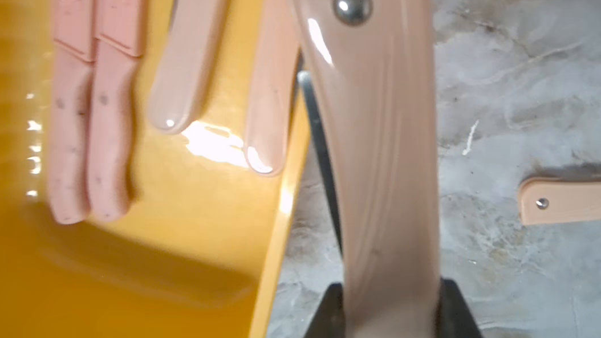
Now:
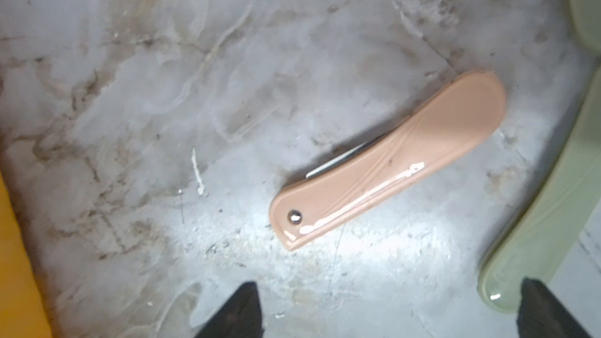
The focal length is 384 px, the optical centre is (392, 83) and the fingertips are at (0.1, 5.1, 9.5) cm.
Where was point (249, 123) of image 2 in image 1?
[532, 121]
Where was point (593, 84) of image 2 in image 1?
out of view
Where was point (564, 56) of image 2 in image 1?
out of view
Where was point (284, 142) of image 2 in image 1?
[550, 145]
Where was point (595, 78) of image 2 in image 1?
out of view
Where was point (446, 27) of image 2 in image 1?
out of view
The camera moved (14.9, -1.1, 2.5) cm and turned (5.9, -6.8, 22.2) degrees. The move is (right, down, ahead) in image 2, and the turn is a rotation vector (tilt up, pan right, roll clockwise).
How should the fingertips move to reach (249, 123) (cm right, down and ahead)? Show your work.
Match in image 1: (532, 121)
Lens distortion: small
With the camera's turn undone = (532, 121) rotated by (-5.9, 6.8, -22.2) degrees = (599, 95)
Parallax in x = 599 - 249 = 350 px
Pixels from centre = 599 - 392 = 207 px
Depth = (focal length · move right - pixels from centre · move ahead) / parallax = (384 · 14.9 - 207 · 2.5) / 350 = (5721.6 - 517.5) / 350 = 5204.1 / 350 = 14.9 cm
Right of the camera = (x - centre x) · depth / focal length = (249 - 392) · 14.9 / 384 = -5.5 cm
Down from the camera = (y - centre y) · depth / focal length = (123 - 83) · 14.9 / 384 = 1.6 cm
Offset = (right, down, depth) - fingertips = (-5.5, 1.6, 14.9) - (0.1, 5.1, 9.5) = (-5.6, -3.5, 5.4) cm
Would the fingertips close on that exact spot? no
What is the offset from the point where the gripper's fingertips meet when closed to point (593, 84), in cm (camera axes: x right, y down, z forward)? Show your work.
Match in image 1: out of view, so can't triangulate
Estimated depth ≈ 12.9 cm
Right of the camera = (x - centre x) · depth / focal length = (593 - 392) · 12.9 / 384 = 6.8 cm
Down from the camera = (y - centre y) · depth / focal length = (84 - 83) · 12.9 / 384 = 0.0 cm
Offset = (right, down, depth) - fingertips = (6.8, 0.0, 12.9) - (0.1, 5.1, 9.5) = (6.7, -5.1, 3.4) cm
Would the fingertips close on that exact spot? no
